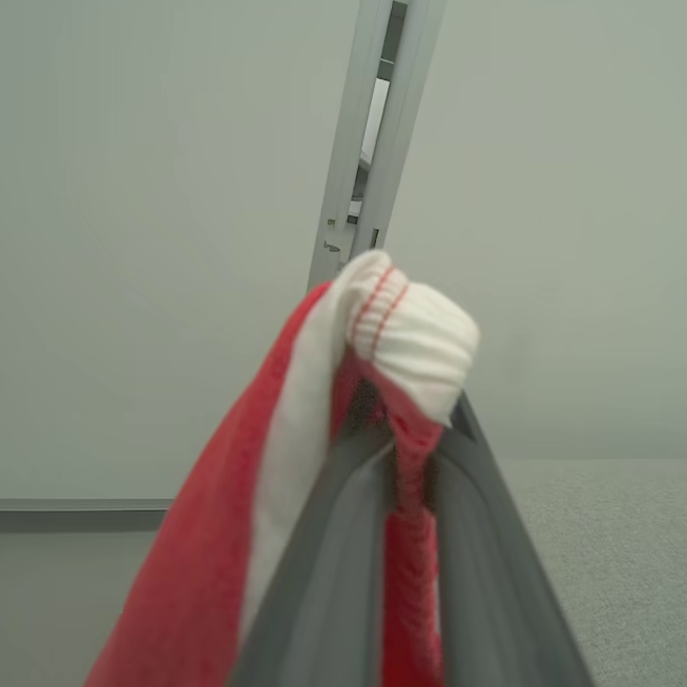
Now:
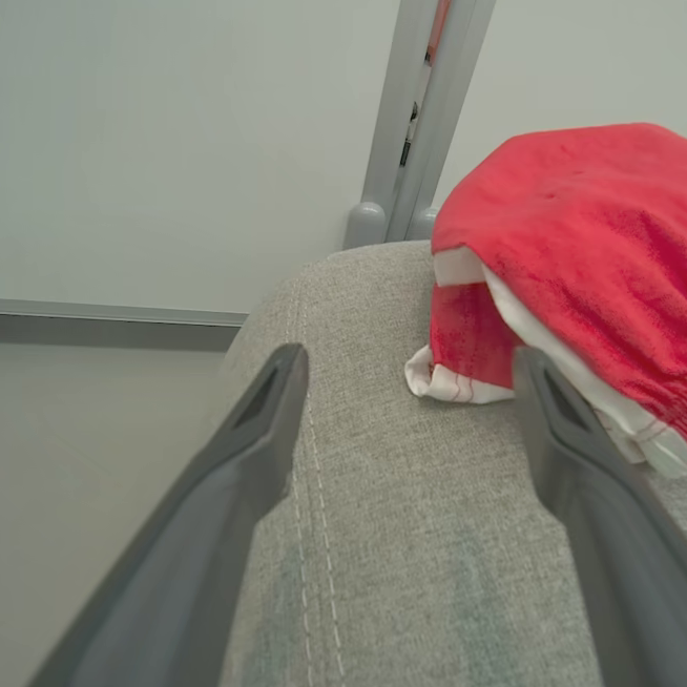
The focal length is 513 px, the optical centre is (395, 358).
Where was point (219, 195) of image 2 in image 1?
[185, 417]
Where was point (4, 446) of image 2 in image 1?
[9, 636]
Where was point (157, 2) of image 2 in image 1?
[141, 304]
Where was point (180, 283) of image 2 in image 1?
[154, 482]
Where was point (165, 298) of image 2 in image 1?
[142, 495]
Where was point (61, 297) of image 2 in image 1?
[57, 502]
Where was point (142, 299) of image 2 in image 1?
[123, 498]
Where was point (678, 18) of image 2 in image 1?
[502, 275]
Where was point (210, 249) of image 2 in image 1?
[179, 455]
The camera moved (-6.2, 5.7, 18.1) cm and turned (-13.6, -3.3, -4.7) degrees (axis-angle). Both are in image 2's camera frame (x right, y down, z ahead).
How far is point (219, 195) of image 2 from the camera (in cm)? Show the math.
Match in image 1: (185, 417)
Lens distortion: small
Corrected for the turn = (185, 417) rotated by (13.6, 3.3, 4.7) degrees = (219, 279)
Parallax in y = 279 − 195 = 84 px
Pixels from centre = 279 − 358 = -79 px
Depth = (focal length × move down − pixels from centre × move ahead) / parallax = (513 × 5.7 − (-79) × 18.1) / 84 = (2924.1 − (-1429.9)) / 84 = 4354 / 84 = 51.8 cm
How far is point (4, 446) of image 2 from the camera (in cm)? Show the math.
Match in image 1: (9, 636)
Lens distortion: too large to triangulate
Depth ≈ 48.5 cm
